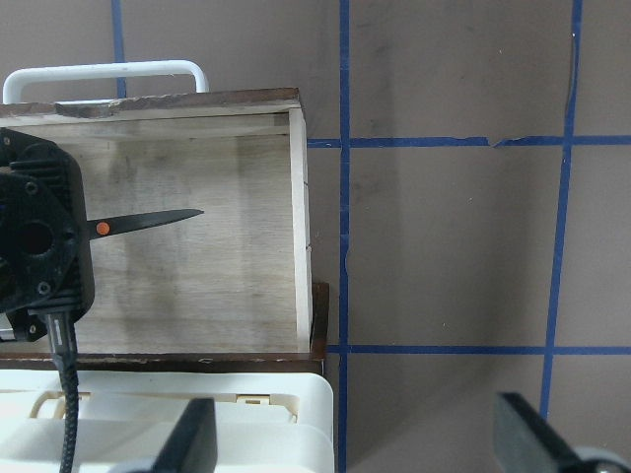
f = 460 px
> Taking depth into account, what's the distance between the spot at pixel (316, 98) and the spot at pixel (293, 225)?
18.8 cm.
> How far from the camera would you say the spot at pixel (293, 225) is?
36.4 cm.
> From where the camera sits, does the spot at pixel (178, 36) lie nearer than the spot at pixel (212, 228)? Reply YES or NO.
NO.
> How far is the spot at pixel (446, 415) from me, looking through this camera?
54.5 cm.
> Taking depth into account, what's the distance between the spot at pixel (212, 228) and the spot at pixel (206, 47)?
21.3 cm.
